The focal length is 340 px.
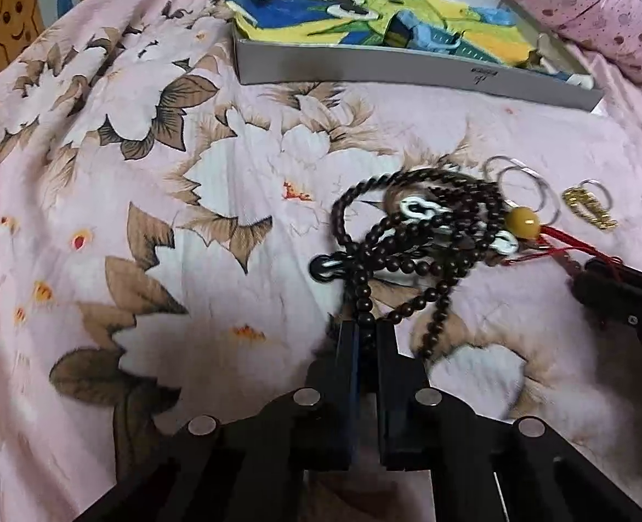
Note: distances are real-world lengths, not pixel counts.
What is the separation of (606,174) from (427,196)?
0.612ft

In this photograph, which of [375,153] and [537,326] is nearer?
[537,326]

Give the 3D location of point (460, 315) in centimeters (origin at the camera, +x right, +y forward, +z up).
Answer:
(5.8, 13.1, -2.4)

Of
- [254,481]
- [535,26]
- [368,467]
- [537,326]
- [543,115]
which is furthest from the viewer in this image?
[535,26]

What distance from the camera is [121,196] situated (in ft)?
0.468

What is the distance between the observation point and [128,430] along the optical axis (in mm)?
96

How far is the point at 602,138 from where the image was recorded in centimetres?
22.0

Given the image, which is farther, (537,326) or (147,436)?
(537,326)

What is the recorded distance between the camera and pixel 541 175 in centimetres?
18.1

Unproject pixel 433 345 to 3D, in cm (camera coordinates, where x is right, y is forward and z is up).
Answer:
(4.4, 12.5, -3.4)

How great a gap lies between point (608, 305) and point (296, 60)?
0.764ft

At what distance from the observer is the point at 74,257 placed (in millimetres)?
124

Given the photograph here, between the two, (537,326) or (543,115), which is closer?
(537,326)

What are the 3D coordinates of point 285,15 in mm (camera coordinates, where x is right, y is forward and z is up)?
(-42, 263, 236)

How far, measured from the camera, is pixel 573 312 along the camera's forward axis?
131 millimetres

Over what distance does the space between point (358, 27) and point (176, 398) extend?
0.318 metres

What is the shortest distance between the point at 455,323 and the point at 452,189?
2.67 inches

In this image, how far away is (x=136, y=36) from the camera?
0.235m

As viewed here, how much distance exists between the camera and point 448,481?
0.160ft

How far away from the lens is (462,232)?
13.6 centimetres

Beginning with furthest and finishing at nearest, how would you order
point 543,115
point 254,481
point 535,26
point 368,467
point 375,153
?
point 535,26
point 543,115
point 375,153
point 368,467
point 254,481

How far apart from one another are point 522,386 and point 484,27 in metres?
0.401

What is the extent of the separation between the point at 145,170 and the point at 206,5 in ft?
0.865
